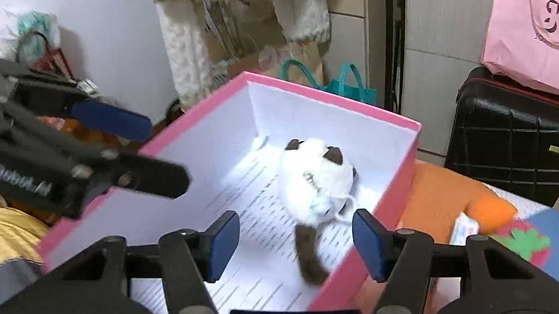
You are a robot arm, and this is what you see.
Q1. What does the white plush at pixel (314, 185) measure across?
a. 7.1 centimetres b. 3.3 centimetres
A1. a

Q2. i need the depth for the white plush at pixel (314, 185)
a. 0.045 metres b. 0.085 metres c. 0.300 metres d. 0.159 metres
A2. c

